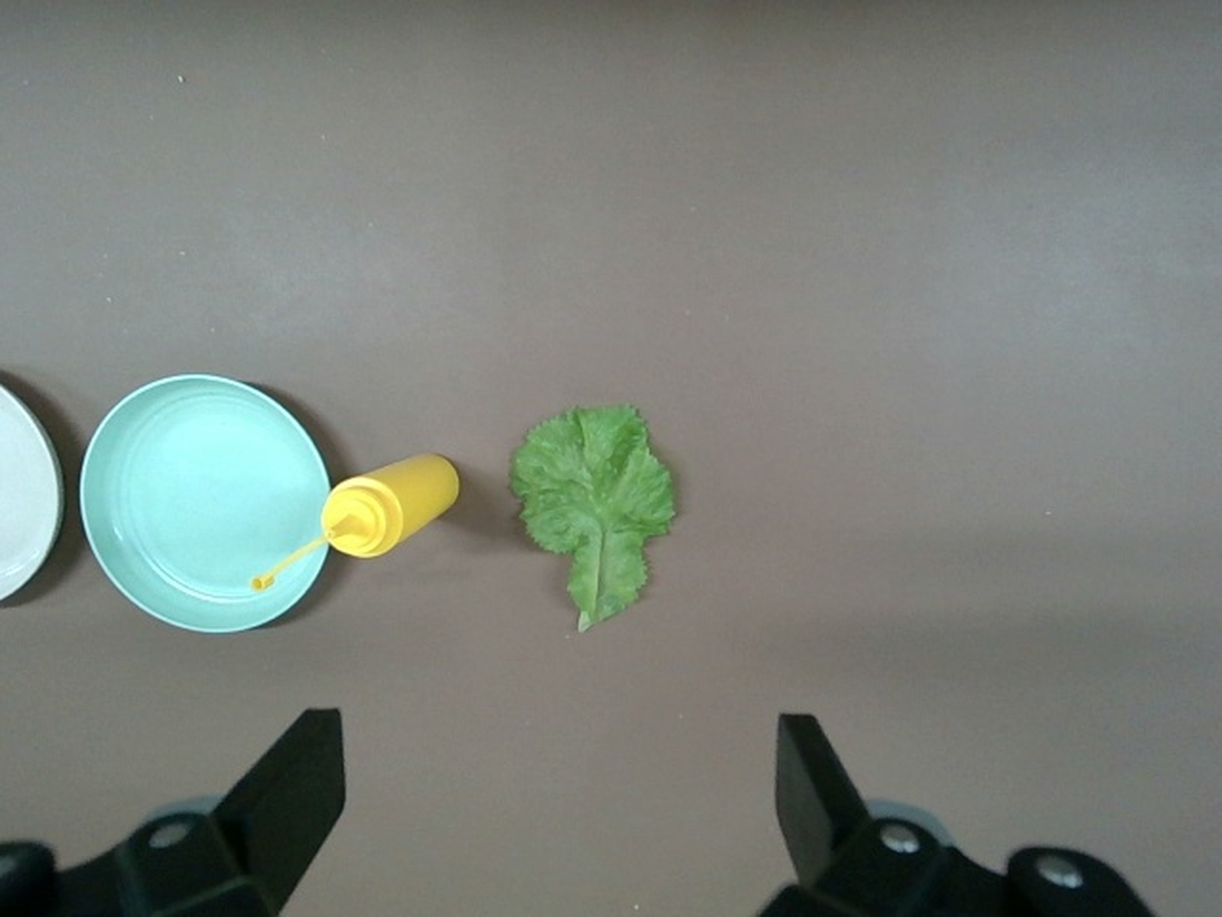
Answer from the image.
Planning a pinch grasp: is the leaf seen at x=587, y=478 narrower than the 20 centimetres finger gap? yes
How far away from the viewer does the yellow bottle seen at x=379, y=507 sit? ~42.1 centimetres
